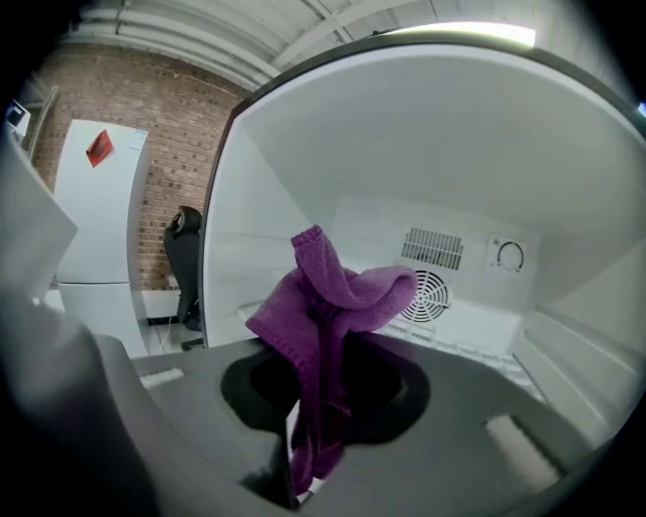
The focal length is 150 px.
Q1. Quick one: the spot at pixel <242, 140> nearer the lens than the spot at pixel <353, 226>?
A1. yes

Q2. Find how much deeper the spot at pixel <422, 241> is than the spot at pixel <208, 280> in this image. Use centimeters. Number only.
A2. 6.2

Q3. the spot at pixel <359, 252> vs the spot at pixel <197, 178>, which is further away
A3. spot at pixel <197, 178>

Q4. For the log: distance between the spot at pixel <422, 241> and the spot at pixel <208, 280> in centimeters? Number only.
A4. 25.2

Q5. Tell me the distance from the viewpoint to the spot at pixel <198, 196>. Use centimeters. Number only.
A5. 103.9

Q6. How far off is the spot at pixel <359, 252> from the spot at pixel <353, 226> in centimeters? Number only.
A6. 4.5

Q7. Give me the direct distance from the spot at pixel <198, 196> to the spot at pixel <242, 140>. Use centimeters. Number only.
A7. 146.0

